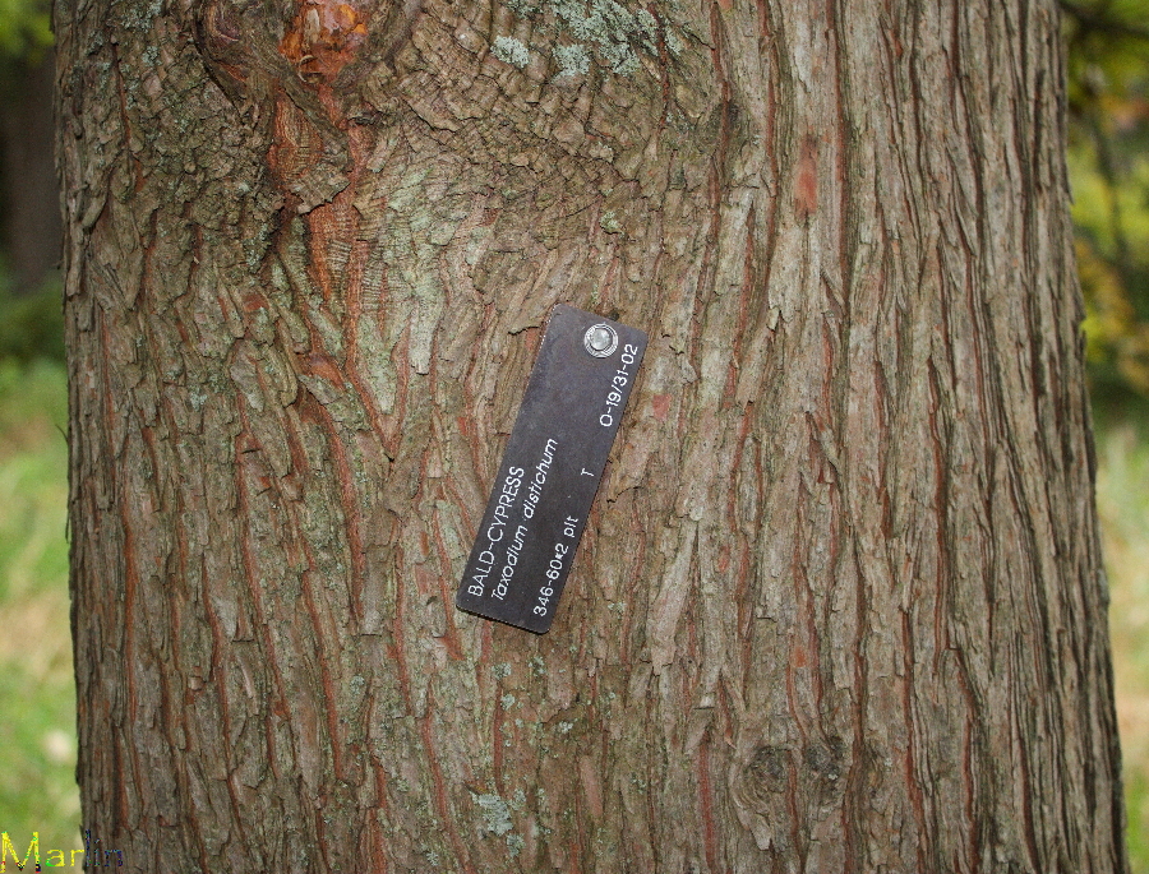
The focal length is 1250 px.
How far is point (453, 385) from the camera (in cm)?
34.4
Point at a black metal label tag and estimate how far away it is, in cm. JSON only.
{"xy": [552, 470], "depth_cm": 34.6}
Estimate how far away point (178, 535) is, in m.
0.35
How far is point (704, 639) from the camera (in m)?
0.35
